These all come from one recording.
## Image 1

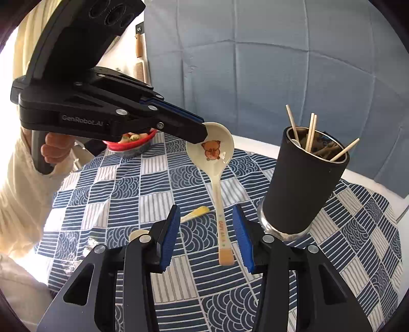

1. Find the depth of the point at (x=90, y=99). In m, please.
0.068 m
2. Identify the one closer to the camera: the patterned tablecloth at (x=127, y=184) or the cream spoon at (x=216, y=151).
the cream spoon
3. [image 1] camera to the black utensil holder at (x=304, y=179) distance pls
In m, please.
0.164 m
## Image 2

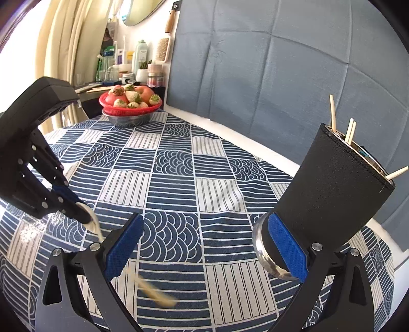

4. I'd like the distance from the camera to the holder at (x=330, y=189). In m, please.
0.094 m
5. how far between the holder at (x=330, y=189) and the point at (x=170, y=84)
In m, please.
0.623 m
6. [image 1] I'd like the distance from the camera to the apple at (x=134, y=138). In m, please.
0.399 m
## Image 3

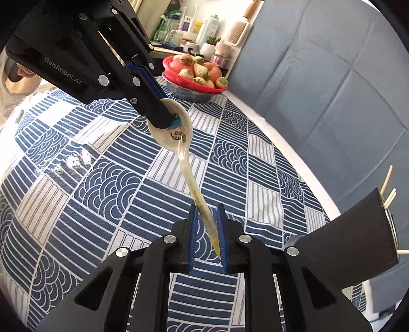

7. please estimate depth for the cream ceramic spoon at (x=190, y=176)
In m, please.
0.122 m
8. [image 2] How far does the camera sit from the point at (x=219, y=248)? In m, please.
0.172 m
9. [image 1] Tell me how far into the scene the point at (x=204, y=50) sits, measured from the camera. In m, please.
0.386 m
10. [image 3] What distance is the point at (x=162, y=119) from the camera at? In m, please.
0.116 m
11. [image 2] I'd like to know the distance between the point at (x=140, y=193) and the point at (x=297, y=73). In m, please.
0.415 m
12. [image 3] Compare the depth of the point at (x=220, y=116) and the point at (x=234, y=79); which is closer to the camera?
the point at (x=220, y=116)
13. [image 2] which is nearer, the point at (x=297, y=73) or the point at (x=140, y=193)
the point at (x=140, y=193)
